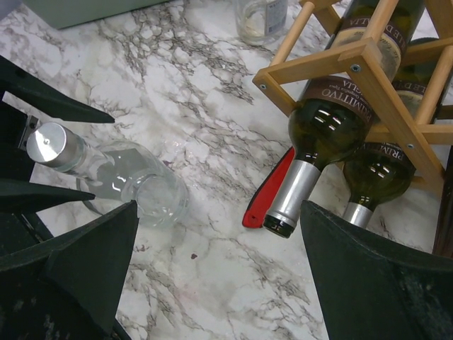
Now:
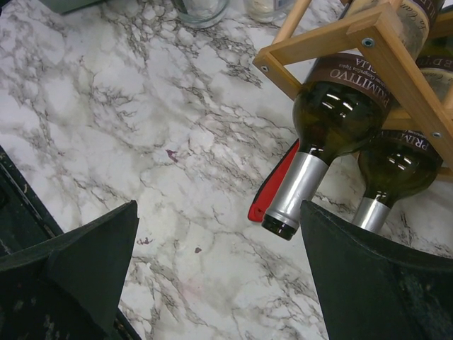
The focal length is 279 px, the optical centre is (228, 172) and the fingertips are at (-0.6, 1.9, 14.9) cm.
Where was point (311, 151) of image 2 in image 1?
[306, 158]
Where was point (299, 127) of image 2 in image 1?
[294, 138]
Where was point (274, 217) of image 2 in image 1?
[274, 217]
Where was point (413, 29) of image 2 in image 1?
[388, 58]
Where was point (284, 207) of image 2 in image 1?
[283, 207]
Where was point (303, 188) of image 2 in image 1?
[299, 190]
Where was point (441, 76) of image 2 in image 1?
[411, 98]
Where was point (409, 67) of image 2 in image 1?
[388, 89]
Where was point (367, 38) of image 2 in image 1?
[354, 64]
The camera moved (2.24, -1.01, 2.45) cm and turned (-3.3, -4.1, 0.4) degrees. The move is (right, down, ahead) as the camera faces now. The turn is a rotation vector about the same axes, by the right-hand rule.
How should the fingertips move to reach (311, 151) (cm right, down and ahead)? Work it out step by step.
Match in image 1: (306, 158)
Lens distortion: small
Corrected for the turn = (306, 158) rotated by (3.3, 4.1, -0.4) degrees = (328, 141)
Disparity in x = 328 - 311 = 17 px
Pixels from centre = 328 - 228 = 100 px
Depth = (focal length * move right - pixels from centre * move ahead) / disparity = (279 * 2.24 - 100 * 2.45) / 17 = (624.96 - 245) / 17 = 379.96 / 17 = 22.4 cm
Right of the camera = (x - centre x) * depth / focal length = (311 - 228) * 22.4 / 279 = 6.7 cm
Down from the camera = (y - centre y) * depth / focal length = (151 - 172) * 22.4 / 279 = -1.7 cm
Offset = (right, down, depth) - fingertips = (6.7, -1.7, 22.4) - (-0.6, 1.9, 14.9) = (7.3, -3.6, 7.5) cm
Is that point where the fingertips would close? no
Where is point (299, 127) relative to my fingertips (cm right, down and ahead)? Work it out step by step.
Match in image 1: (294, 138)
Lens distortion: small
Corrected for the turn = (294, 138) rotated by (3.3, 4.1, -0.4) degrees = (316, 120)
Disparity in x = 316 - 299 = 17 px
Pixels from centre = 316 - 228 = 88 px
Depth = (focal length * move right - pixels from centre * move ahead) / disparity = (279 * 2.24 - 88 * 2.45) / 17 = (624.96 - 215.6) / 17 = 409.36 / 17 = 24.1 cm
Right of the camera = (x - centre x) * depth / focal length = (299 - 228) * 24.1 / 279 = 6.1 cm
Down from the camera = (y - centre y) * depth / focal length = (127 - 172) * 24.1 / 279 = -3.9 cm
Offset = (right, down, depth) - fingertips = (6.1, -3.9, 24.1) - (-0.6, 1.9, 14.9) = (6.7, -5.8, 9.2) cm
Is that point where the fingertips would close? no
